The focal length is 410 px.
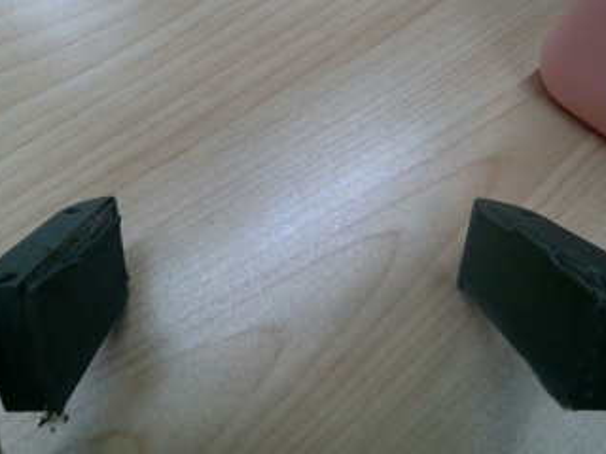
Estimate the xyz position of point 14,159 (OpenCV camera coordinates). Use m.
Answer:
(-0.081, -0.019, 0.108)

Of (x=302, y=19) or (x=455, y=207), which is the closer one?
(x=455, y=207)

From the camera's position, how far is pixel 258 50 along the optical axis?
0.13m

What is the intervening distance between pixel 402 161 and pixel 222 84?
5.9 centimetres

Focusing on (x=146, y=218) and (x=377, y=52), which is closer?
(x=146, y=218)

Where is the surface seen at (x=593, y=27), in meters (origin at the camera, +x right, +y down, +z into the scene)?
(0.073, -0.051, 0.111)

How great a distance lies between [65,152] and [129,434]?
0.252 ft

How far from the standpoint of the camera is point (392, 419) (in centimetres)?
9.1

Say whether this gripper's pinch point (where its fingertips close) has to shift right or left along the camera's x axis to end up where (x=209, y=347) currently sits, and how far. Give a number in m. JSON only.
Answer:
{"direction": "left", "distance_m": 0.022}

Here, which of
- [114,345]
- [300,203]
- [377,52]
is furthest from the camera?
[377,52]

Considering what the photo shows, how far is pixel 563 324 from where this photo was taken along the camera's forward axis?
6.9 cm

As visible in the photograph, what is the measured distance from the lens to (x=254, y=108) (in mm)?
123

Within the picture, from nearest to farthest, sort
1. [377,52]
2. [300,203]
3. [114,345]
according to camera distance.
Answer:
[114,345], [300,203], [377,52]

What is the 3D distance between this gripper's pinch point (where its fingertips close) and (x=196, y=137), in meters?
0.04

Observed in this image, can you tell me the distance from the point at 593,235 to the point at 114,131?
13.5 cm

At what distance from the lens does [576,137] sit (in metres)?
0.13

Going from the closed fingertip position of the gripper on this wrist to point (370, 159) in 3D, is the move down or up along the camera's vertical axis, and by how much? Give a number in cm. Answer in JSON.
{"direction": "up", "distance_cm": 2.1}

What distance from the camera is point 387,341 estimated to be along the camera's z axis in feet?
0.32

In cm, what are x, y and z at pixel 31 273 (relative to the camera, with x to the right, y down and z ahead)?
(-4.1, 0.7, 5.8)

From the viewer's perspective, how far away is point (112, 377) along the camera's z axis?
88mm

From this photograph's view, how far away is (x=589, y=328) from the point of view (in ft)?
0.21

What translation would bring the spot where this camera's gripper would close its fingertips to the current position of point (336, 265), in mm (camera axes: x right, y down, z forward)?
(8, 8, -8)

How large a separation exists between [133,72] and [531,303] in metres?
0.12

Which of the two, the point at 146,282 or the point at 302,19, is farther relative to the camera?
the point at 302,19

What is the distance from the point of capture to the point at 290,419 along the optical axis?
8.8cm

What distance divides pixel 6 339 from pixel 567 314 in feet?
0.28

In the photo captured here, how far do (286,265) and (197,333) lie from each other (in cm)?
2.7
